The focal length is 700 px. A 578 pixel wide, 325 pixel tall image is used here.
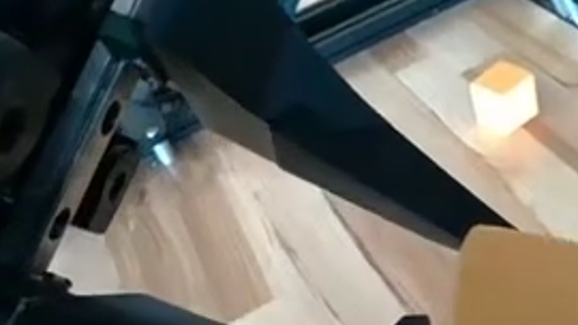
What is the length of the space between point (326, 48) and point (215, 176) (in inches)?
5.53

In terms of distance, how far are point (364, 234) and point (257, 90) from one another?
30.3cm

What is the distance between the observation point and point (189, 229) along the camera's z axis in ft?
1.57

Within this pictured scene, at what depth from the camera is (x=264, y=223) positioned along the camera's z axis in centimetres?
45.7

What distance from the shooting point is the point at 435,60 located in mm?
528

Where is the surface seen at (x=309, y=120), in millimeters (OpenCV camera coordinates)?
(4, -7, 122)

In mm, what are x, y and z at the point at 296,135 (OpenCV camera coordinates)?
(2, -4, 121)

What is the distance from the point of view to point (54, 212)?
143 mm

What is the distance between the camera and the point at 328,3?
1.992 feet

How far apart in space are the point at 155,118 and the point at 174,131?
0.02 metres

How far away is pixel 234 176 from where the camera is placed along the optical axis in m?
0.51

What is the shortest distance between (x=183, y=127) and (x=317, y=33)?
13.7cm

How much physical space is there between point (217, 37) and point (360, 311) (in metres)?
0.28

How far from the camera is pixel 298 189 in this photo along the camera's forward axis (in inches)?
18.47

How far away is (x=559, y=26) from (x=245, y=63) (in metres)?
0.45

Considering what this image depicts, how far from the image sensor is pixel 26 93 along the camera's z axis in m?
0.12

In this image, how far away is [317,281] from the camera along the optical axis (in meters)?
0.40

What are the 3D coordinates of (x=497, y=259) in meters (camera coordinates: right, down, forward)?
(0.025, 0.012, 0.081)
